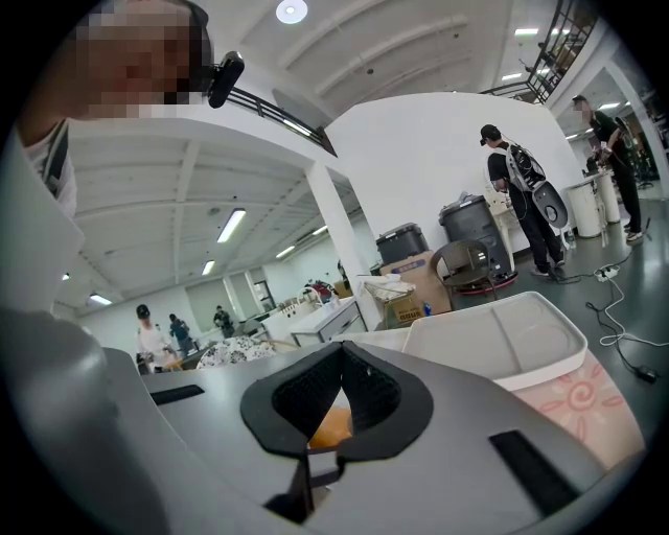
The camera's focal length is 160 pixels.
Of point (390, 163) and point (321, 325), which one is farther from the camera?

Point (390, 163).

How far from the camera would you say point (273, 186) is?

229 centimetres.

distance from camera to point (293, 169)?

210 centimetres.

